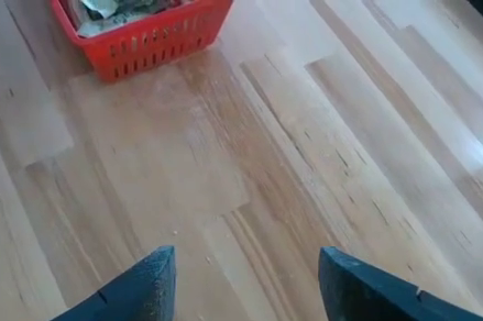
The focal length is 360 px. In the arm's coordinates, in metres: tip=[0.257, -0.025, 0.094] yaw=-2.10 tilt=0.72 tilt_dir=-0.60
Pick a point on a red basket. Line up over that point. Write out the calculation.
Red basket: at (176, 32)
Where the gripper would land: (225, 295)
Error right in the image: about -0.034 m
Error up in the image: about 0.165 m
Image right, in the arm's axes = (cos(yaw), sin(yaw)) = (cos(-2.10), sin(-2.10)) = (-0.505, -0.863)
Image up, in the arm's axes = (-sin(yaw), cos(yaw)) = (0.863, -0.505)
Move = error right * image right + error up * image up = -0.034 * (-0.505, -0.863) + 0.165 * (0.863, -0.505) = (0.160, -0.054) m
Goal = tip + move = (0.257, -0.025) + (0.160, -0.054) = (0.417, -0.079) m
Distance to move = sqrt(0.160^2 + (-0.054)^2) = 0.169 m
Lined up before the move (within 0.02 m)? 0.169 >= 0.02, so no
